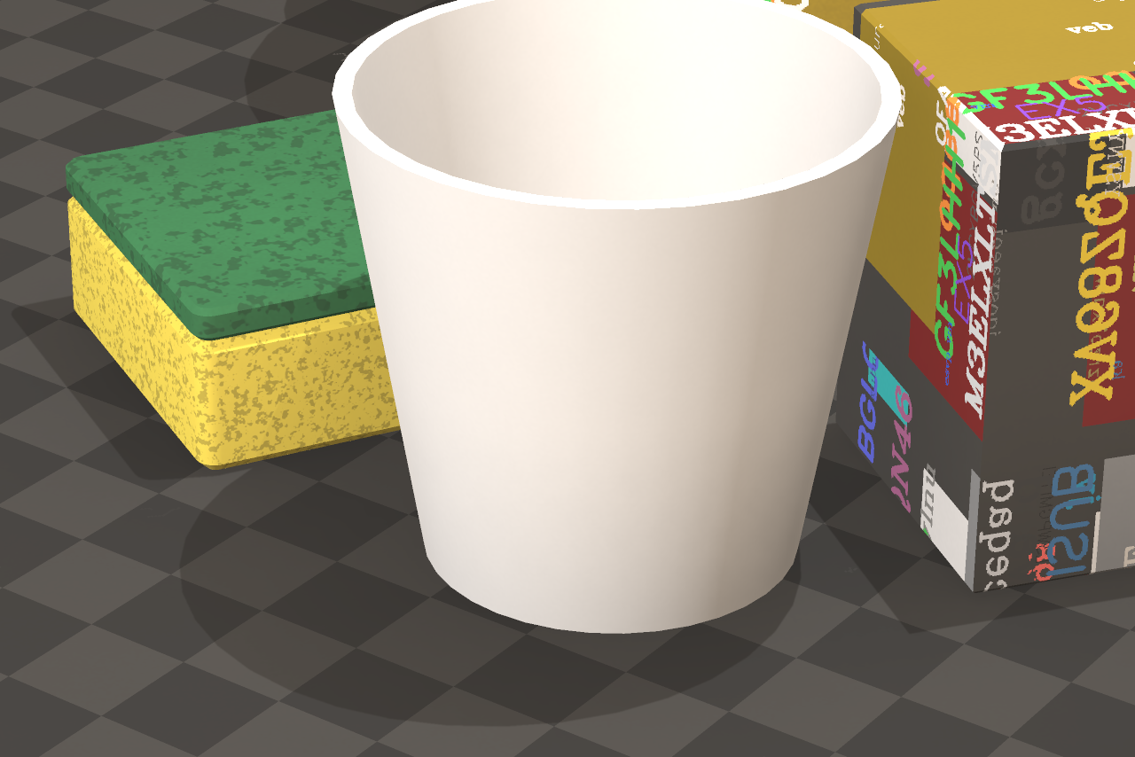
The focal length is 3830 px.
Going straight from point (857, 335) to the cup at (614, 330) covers 9 cm.
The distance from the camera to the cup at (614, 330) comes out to 56 cm.
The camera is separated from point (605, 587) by 59 cm.
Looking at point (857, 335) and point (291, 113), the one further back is point (291, 113).
